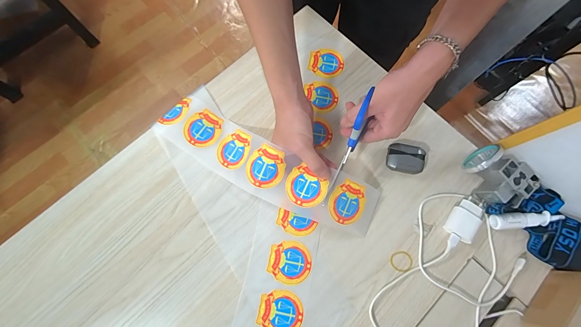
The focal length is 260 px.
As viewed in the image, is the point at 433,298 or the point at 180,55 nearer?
the point at 433,298

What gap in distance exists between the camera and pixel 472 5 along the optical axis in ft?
0.96

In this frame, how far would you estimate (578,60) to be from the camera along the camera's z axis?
4.589 feet

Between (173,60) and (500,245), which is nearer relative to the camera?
(500,245)

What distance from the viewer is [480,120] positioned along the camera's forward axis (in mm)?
1311

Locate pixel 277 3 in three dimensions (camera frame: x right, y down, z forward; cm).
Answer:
(-1.8, -21.4, 35.5)

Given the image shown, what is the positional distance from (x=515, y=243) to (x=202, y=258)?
49.1 cm

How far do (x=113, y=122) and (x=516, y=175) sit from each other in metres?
1.54

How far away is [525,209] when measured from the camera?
1.359 feet

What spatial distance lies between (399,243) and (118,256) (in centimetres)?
44.0

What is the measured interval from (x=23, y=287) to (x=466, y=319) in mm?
672

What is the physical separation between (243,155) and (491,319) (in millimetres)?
450

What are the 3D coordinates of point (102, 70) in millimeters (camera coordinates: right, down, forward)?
(-973, -483, 1372)

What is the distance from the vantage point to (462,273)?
407mm

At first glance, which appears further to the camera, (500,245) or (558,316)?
(500,245)

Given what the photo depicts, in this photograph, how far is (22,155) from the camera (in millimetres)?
1256

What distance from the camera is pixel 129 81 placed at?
4.485 ft

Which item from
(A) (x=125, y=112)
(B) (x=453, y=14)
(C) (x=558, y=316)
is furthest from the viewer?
(A) (x=125, y=112)

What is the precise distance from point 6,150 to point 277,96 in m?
1.61

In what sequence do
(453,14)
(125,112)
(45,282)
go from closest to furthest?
(453,14) < (45,282) < (125,112)

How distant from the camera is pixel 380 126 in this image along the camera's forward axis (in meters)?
0.39

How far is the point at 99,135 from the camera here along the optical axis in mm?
1288

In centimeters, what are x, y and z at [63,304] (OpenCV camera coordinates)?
(-34.0, 21.1, 39.7)
